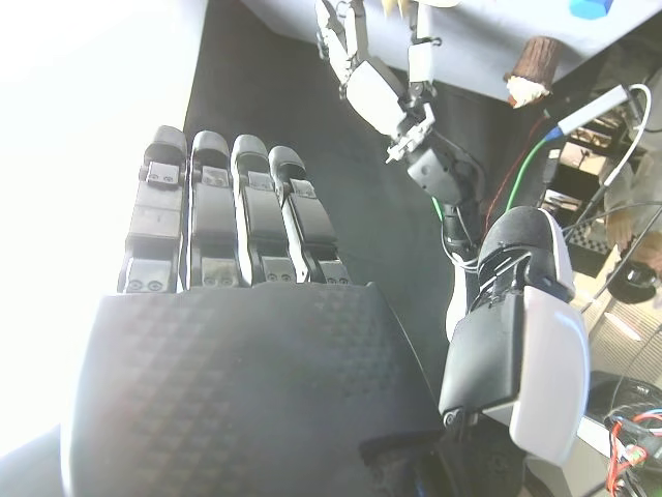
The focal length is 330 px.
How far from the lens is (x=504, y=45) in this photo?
0.442m

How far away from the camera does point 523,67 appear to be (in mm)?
409

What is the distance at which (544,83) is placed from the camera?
403 mm

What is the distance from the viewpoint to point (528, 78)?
1.332 feet

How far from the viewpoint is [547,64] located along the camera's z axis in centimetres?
39.8
